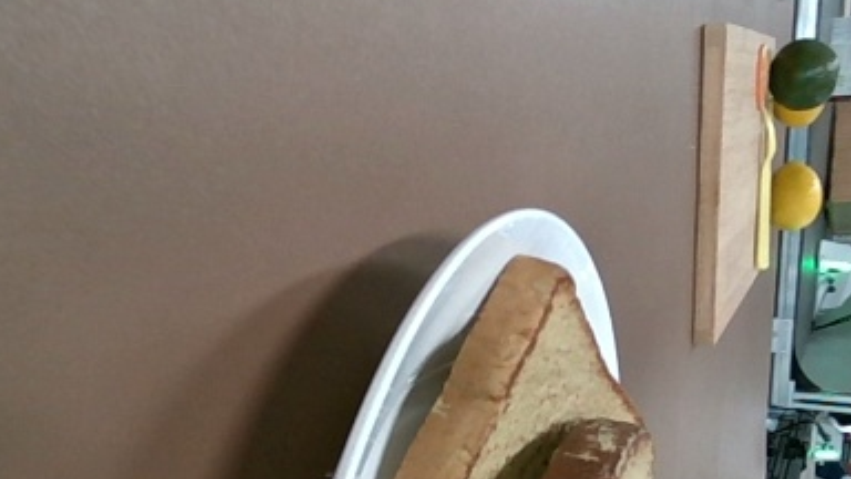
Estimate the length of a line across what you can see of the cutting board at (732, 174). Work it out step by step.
Physical size ~ 23.9 cm
Opposite edges: (727, 321), (739, 26)
Apparent size = sqrt((739 - 727)**2 + (321 - 26)**2) = 295 px
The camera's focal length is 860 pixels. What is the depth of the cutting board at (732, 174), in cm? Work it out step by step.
Distance = focal length * physical size / apparent size = 860 * 23.9 / 295 = 69.7 cm
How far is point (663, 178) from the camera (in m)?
0.53
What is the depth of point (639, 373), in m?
0.51
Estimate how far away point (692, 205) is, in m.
0.63
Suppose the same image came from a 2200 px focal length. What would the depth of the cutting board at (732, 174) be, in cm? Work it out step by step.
Distance = focal length * physical size / apparent size = 2200 * 23.9 / 295 = 178.2 cm
